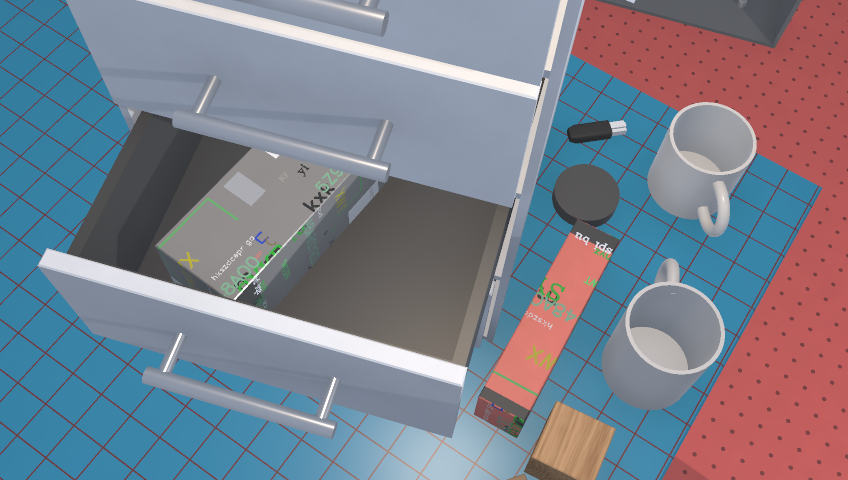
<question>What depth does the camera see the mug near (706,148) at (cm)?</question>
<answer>84</answer>
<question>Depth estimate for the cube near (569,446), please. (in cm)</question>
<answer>68</answer>
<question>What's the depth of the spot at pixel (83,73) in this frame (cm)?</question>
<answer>88</answer>
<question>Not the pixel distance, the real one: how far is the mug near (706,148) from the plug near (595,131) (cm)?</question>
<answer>10</answer>
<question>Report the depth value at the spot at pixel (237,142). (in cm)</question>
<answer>49</answer>
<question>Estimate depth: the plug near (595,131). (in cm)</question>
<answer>85</answer>
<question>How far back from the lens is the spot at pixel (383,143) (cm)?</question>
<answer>49</answer>
